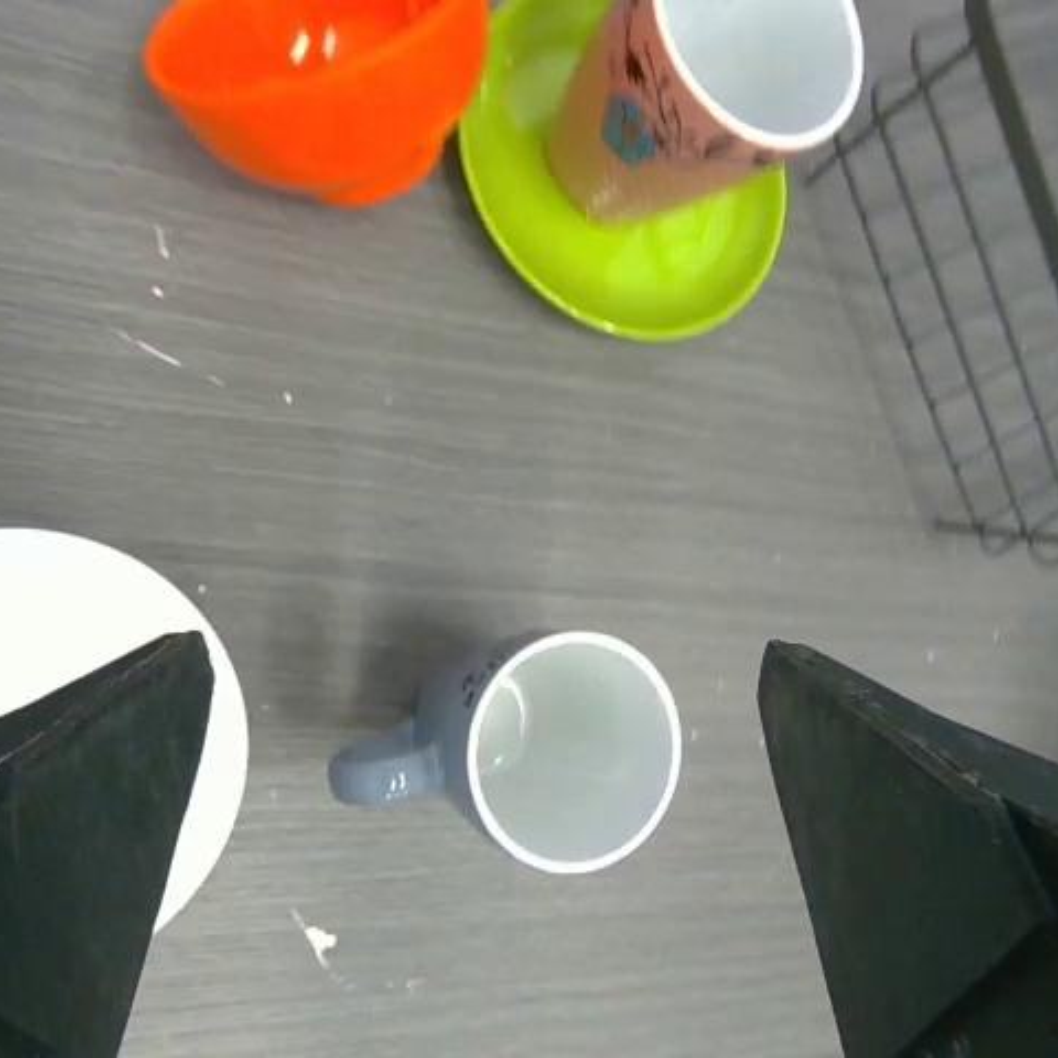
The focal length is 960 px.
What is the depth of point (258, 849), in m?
0.322
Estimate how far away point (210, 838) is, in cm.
25.4
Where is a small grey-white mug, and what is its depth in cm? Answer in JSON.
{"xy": [541, 732], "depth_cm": 34.2}
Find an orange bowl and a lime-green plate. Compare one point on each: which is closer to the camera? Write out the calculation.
Orange bowl: pixel (320, 87), depth ≈ 26.1 cm
Lime-green plate: pixel (657, 276), depth ≈ 39.7 cm
Compare the depths: 26.1 < 39.7
Answer: orange bowl
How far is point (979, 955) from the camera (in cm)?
8.1
